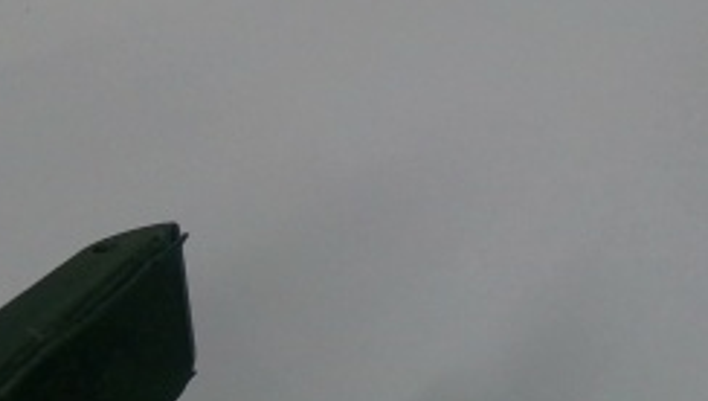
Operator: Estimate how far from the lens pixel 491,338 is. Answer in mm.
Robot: I'd estimate 160 millimetres.
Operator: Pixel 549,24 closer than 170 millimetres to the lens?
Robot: Nope.
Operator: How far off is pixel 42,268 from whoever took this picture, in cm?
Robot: Close to 19.3 centimetres.
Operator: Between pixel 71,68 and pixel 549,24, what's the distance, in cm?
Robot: Looks like 19.3 centimetres.
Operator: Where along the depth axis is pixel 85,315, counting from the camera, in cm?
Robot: Maybe 7.1 centimetres.
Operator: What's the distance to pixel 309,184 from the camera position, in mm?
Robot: It's roughly 206 millimetres from the lens.
